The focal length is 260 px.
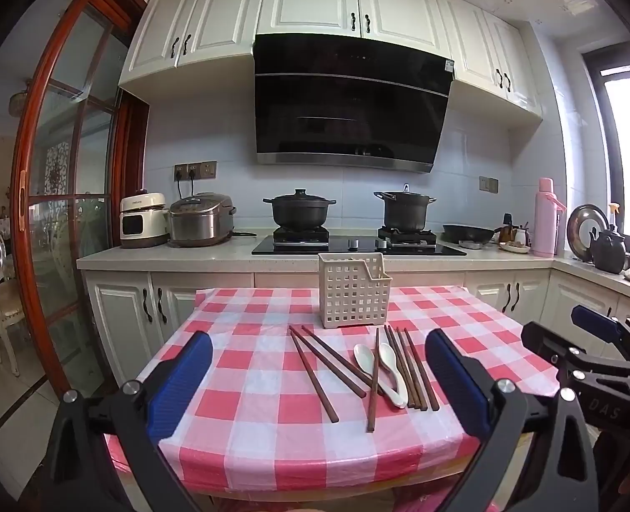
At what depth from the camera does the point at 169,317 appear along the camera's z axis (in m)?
0.80

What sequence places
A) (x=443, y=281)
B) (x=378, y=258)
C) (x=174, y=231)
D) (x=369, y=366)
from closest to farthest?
(x=369, y=366) → (x=378, y=258) → (x=443, y=281) → (x=174, y=231)

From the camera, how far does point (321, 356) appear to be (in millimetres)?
419

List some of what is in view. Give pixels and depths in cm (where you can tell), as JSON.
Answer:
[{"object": "red-and-white checked tablecloth", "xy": [245, 387], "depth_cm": 33.6}, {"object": "kitchen counter", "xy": [245, 253]}, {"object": "pink flask", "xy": [545, 218]}, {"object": "rice cooker", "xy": [202, 220], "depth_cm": 94.4}, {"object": "upright white lattice utensil basket", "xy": [354, 293], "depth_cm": 52.4}, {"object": "glass door", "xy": [66, 220]}]

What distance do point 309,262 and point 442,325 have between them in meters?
0.42

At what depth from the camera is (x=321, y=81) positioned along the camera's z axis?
93.3 centimetres

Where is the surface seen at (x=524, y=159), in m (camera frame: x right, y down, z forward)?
(1.370, -0.648, 1.185)

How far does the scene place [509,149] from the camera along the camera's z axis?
4.286 ft

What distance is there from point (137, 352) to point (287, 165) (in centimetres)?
114.5

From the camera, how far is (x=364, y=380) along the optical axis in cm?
35.3

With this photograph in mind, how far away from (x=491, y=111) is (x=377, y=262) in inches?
54.67

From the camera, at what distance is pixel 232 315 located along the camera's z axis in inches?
22.95

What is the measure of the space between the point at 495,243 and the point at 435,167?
0.57 m

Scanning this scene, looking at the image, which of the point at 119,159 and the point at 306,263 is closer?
the point at 306,263

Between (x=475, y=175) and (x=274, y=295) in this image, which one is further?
(x=475, y=175)

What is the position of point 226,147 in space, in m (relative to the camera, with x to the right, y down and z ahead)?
(-0.476, -0.584, 1.243)

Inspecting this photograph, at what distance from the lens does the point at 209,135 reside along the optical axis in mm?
1221

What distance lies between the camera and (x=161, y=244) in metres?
1.03
